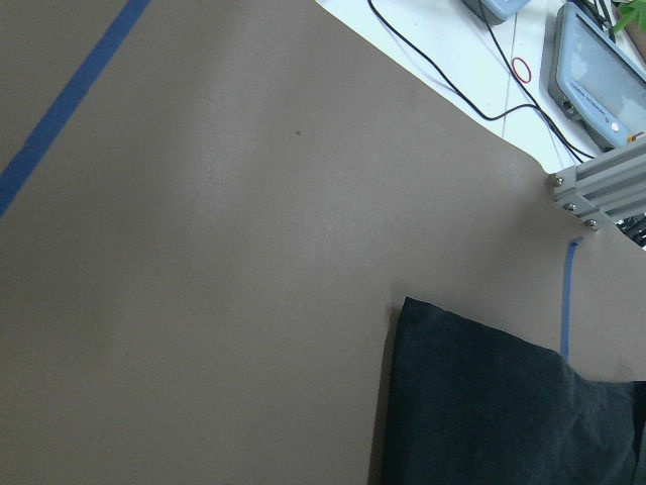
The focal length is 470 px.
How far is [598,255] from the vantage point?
45.4 centimetres

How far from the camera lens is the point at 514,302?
0.374 m

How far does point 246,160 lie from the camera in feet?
0.941

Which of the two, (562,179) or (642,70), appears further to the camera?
(642,70)

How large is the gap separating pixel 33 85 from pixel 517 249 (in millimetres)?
357

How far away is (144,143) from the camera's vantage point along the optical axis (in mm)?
257

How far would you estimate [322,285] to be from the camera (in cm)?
28.9

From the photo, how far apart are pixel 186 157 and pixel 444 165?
0.684 ft

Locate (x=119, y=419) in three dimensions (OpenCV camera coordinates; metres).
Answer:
(-0.093, 0.080, 0.214)

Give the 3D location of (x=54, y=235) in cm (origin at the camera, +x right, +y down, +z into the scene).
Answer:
(-12.7, -0.4, 22.2)

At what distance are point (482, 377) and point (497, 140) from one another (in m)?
0.214

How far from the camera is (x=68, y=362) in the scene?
21.0cm

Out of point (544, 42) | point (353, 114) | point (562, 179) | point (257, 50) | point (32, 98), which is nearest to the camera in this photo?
point (32, 98)

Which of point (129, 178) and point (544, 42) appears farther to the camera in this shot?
point (544, 42)

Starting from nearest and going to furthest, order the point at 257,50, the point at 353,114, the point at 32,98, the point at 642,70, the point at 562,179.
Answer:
the point at 32,98, the point at 257,50, the point at 353,114, the point at 562,179, the point at 642,70

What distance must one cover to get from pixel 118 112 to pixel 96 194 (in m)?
0.050

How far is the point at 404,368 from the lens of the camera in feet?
0.983

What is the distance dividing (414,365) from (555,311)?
0.549ft

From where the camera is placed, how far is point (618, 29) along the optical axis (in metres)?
0.850

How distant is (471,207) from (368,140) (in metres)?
0.105

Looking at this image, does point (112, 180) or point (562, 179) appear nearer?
point (112, 180)

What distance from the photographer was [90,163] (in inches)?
9.43

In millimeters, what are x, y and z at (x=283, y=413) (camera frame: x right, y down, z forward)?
(-22, 91, 254)
